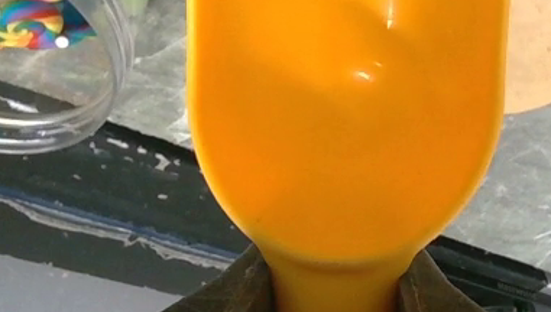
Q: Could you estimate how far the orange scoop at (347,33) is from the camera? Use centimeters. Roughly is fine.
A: That's 10 cm.
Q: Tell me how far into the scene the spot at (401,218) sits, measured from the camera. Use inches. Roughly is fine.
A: Close to 4 in.
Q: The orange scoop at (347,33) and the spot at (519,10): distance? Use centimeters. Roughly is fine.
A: Around 15 cm.
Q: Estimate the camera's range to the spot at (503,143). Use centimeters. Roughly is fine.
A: 29 cm, roughly.
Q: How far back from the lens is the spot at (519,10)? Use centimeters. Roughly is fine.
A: It's about 23 cm away.
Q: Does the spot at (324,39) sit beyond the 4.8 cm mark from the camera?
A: Yep
